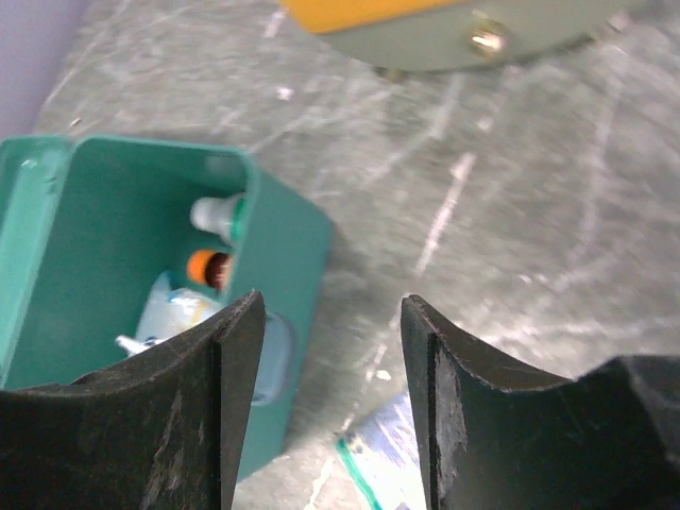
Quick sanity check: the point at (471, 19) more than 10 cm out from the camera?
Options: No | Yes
Yes

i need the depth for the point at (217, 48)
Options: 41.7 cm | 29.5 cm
41.7 cm

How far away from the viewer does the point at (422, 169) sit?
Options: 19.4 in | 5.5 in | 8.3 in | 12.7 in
12.7 in

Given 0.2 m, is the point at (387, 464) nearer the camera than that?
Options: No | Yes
No

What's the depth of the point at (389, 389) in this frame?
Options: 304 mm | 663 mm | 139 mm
304 mm

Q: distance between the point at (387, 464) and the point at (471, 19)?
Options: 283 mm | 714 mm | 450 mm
283 mm

